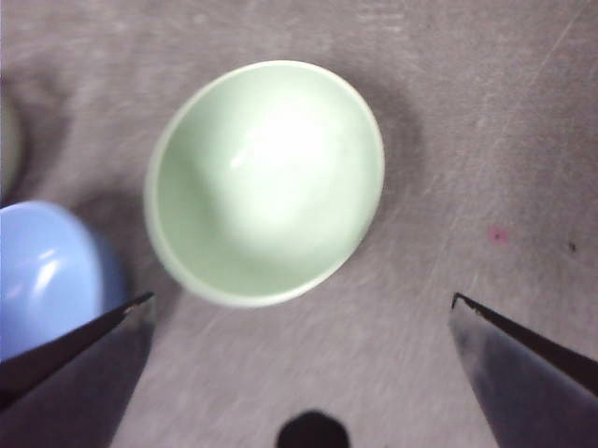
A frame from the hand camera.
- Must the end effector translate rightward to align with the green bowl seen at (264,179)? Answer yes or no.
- No.
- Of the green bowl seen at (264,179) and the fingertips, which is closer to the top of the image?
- The green bowl seen at (264,179).
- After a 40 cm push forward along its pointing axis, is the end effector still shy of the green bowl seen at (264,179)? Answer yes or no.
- No.
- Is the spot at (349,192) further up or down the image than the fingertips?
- Up.
